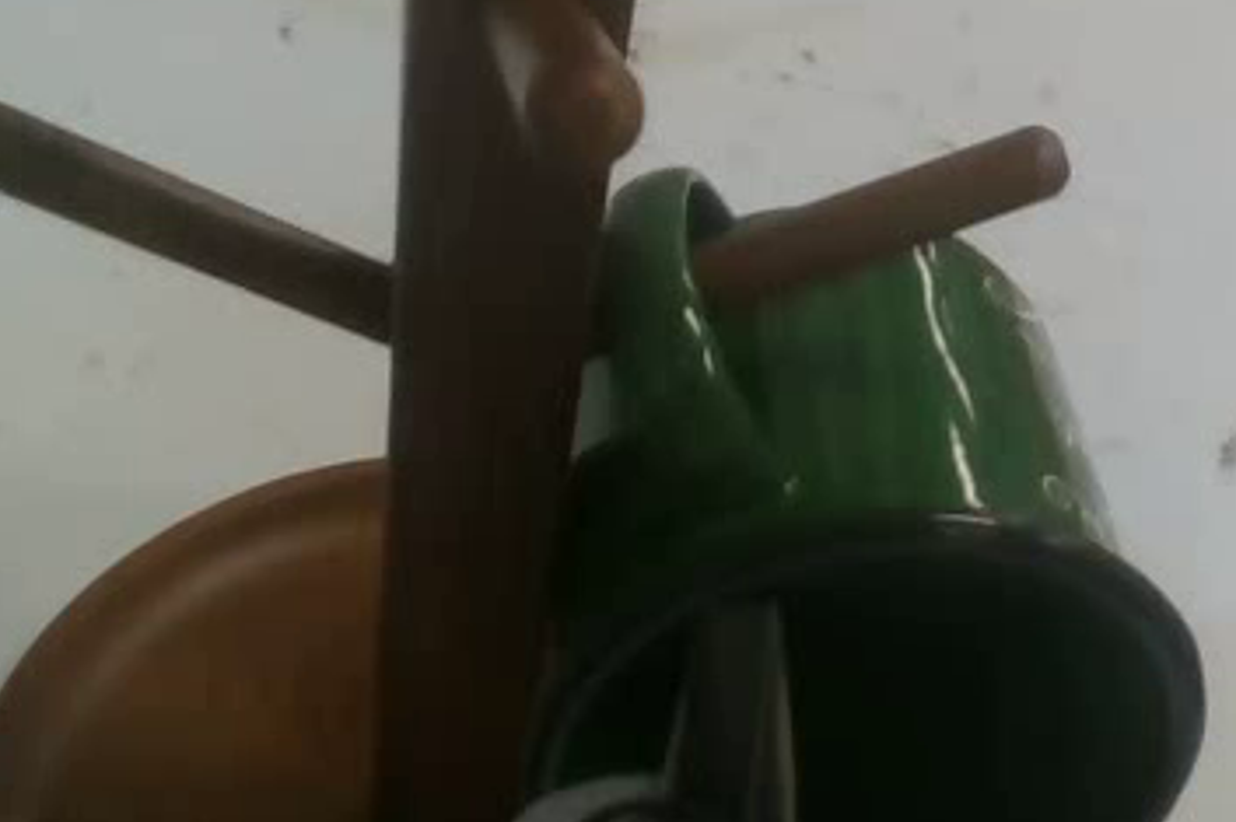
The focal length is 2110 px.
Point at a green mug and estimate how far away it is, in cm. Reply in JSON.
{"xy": [849, 445], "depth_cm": 26.6}
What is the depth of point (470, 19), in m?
0.218
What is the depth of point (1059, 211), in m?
0.508
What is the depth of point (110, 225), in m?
0.246
